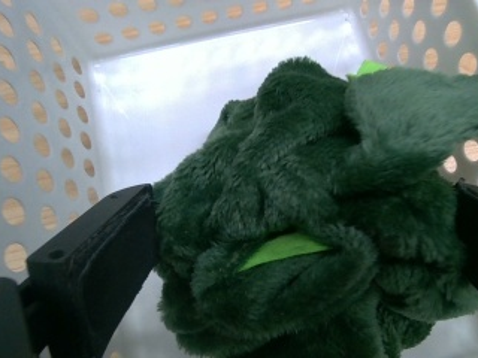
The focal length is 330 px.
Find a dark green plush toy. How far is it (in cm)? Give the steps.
Position in the image: (324, 217)
Opposite edges: (158, 199), (452, 222)
Apparent span = sqrt((452 - 158)^2 + (222 - 199)^2) = 295 px
True span ≈ 7.4 cm
Distance = focal length * true span / apparent span = 330 * 7.4 / 295 = 8.3 cm
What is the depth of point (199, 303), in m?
0.08
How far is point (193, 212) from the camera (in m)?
0.09
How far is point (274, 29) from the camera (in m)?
0.19
